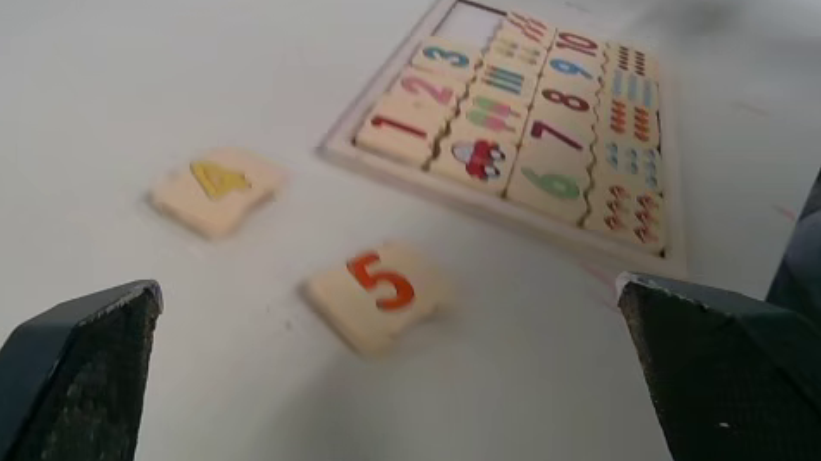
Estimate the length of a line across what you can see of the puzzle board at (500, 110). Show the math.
True span ≈ 12.8 cm
Endpoints: (383, 67), (678, 175)
Span in pixels = sqrt((678 - 383)^2 + (175 - 67)^2) = 314 px
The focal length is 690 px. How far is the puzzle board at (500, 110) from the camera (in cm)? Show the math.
Depth = focal length * true span / span in pixels = 690 * 12.8 / 314 = 28.1 cm
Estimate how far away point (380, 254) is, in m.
0.196
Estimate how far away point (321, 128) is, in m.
0.248
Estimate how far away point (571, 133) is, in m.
0.273
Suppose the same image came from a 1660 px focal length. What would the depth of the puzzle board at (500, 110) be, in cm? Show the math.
Depth = focal length * true span / span in pixels = 1660 * 12.8 / 314 = 67.7 cm
